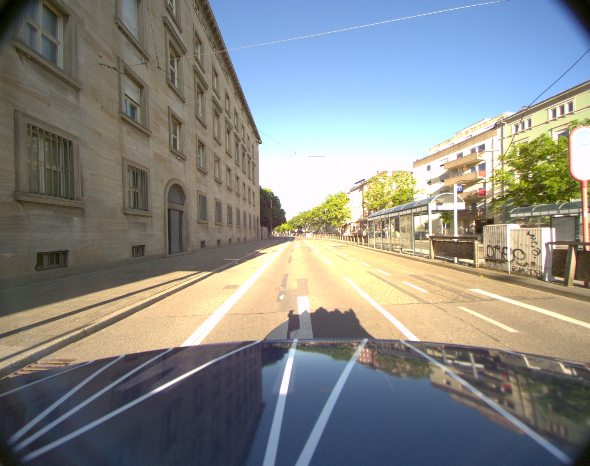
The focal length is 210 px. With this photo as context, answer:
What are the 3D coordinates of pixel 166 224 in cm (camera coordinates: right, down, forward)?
(-741, -65, 1189)

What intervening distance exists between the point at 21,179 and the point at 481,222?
157 ft

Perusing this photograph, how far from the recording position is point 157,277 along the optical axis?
7.65 meters

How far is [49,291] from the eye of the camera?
562 centimetres

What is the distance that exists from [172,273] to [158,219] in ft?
14.8

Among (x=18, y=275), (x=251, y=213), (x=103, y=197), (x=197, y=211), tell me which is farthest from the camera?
(x=251, y=213)

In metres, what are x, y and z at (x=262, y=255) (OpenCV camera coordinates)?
(-2.58, 1.53, 15.72)

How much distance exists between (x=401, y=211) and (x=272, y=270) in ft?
26.8

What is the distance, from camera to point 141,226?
9959 mm

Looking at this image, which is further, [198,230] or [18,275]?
[198,230]

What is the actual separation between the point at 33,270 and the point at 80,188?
292cm

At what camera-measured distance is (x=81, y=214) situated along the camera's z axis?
7.15 metres

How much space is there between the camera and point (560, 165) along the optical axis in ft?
65.2

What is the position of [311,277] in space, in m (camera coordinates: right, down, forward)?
(0.56, 1.53, 7.54)

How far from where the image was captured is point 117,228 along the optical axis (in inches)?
339

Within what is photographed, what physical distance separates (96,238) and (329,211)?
200 feet

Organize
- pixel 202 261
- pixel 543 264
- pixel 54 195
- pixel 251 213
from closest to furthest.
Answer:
pixel 543 264 < pixel 54 195 < pixel 202 261 < pixel 251 213

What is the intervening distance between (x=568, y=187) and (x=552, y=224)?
8.04m

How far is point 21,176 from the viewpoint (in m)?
5.59

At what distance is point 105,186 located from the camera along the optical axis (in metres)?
8.10

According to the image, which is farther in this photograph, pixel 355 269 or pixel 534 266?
pixel 355 269

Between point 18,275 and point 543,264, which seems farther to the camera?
point 18,275

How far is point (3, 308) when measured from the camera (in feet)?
14.5
